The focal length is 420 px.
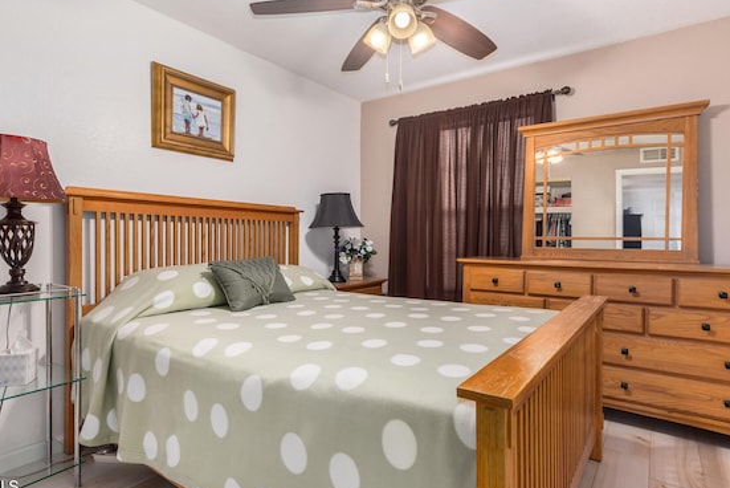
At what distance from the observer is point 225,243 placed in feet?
8.96

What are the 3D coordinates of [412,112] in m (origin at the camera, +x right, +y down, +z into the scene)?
(0.42, -1.18, 3.74)

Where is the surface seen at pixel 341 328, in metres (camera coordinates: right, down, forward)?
(-0.09, 0.32, 1.64)

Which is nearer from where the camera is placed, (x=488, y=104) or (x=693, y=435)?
(x=693, y=435)

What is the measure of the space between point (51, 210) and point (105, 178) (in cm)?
31

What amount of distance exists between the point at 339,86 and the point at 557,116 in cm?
176

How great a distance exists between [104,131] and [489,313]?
216 cm

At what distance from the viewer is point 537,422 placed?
42.7 inches

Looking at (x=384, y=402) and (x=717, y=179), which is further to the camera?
(x=717, y=179)

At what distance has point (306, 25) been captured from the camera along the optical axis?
256 centimetres

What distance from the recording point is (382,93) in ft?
12.5

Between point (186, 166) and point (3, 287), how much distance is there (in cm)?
120

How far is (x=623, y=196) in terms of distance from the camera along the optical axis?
274 cm

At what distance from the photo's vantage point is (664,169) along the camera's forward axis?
2616mm

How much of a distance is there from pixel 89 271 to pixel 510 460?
2.11 m

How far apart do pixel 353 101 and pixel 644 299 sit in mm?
2816

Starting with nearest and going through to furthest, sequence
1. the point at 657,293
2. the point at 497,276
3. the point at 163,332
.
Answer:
the point at 163,332, the point at 657,293, the point at 497,276

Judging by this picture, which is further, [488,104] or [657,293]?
[488,104]

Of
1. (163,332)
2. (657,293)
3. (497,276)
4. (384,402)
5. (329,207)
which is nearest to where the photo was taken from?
(384,402)

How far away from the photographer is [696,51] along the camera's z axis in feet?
8.52

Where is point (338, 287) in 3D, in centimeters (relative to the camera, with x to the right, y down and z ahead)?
(-20, 32, 315)

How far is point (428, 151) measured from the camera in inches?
141

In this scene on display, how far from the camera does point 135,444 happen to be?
5.08ft
